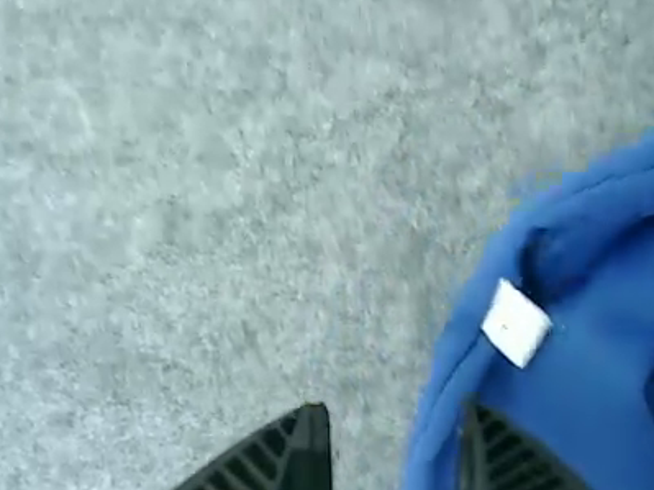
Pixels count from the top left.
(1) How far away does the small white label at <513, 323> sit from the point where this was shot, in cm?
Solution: 14.7
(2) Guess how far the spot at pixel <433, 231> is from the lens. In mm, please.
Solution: 195
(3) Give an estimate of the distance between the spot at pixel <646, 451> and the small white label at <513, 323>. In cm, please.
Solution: 3.5
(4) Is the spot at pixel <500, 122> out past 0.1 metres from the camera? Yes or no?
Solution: yes
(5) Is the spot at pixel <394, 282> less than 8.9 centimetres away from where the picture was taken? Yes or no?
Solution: no
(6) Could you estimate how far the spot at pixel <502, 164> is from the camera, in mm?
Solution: 195
